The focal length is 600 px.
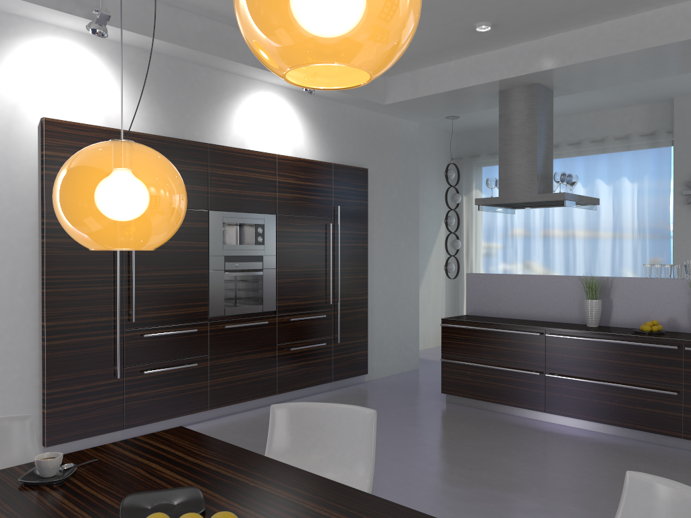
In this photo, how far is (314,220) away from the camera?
6.33 meters

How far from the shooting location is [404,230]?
24.9ft

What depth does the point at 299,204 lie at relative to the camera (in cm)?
617

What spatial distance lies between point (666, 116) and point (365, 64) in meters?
8.06

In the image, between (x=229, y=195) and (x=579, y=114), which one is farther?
(x=579, y=114)

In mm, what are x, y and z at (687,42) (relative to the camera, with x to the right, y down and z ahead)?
(2740, -1730, 4787)

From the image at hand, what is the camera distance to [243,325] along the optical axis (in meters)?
5.60

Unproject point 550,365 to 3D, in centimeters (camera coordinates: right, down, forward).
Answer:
(182, 95, 529)

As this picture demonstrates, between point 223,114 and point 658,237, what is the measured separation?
5.78m

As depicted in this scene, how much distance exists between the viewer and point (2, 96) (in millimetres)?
4176

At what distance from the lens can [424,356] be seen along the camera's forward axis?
876 centimetres

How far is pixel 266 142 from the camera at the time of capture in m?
5.92

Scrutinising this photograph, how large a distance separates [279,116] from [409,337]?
10.8 feet

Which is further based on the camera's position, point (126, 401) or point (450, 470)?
point (126, 401)

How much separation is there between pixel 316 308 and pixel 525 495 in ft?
10.3

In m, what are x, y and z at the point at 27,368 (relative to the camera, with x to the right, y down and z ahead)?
(-2.29, 0.79, 4.31)

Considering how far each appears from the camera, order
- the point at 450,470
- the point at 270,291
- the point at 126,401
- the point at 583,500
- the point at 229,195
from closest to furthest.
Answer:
the point at 583,500, the point at 450,470, the point at 126,401, the point at 229,195, the point at 270,291

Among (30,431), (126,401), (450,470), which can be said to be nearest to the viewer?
(30,431)

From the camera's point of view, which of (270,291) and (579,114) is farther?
(579,114)

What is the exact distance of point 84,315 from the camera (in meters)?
4.55

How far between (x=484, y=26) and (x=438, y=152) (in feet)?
14.6

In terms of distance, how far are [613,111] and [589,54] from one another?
3.43 metres

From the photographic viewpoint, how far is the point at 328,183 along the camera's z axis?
649cm
